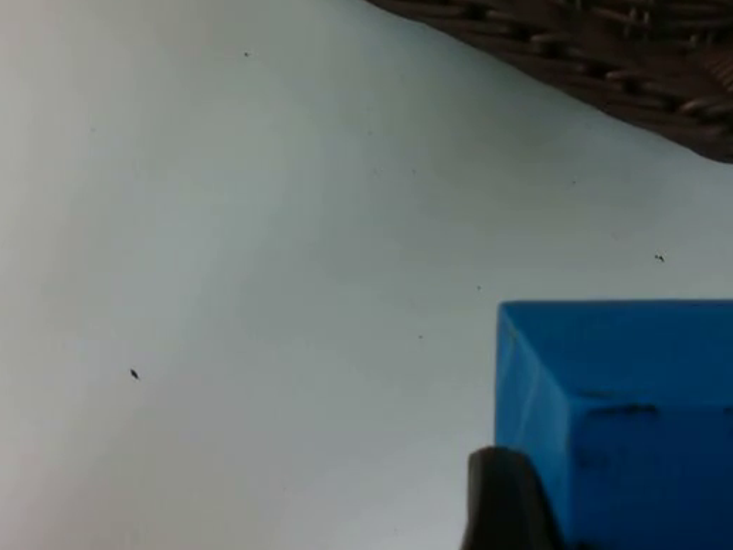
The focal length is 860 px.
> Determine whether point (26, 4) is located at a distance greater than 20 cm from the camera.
yes
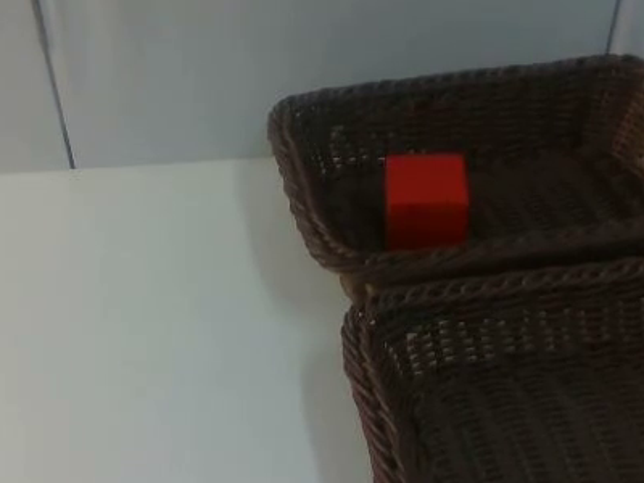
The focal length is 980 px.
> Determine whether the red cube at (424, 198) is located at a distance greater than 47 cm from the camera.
yes
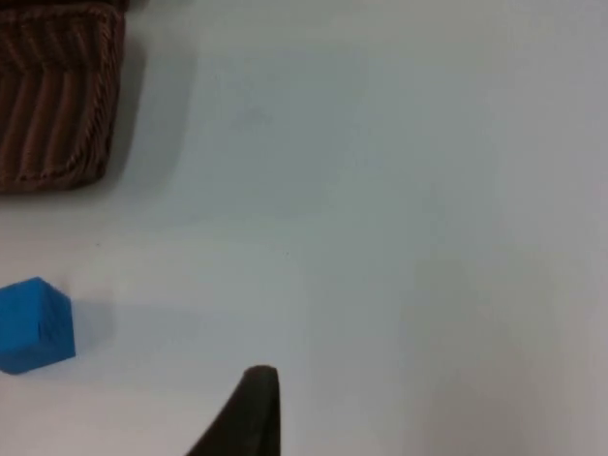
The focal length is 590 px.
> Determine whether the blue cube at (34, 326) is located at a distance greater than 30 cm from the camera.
yes
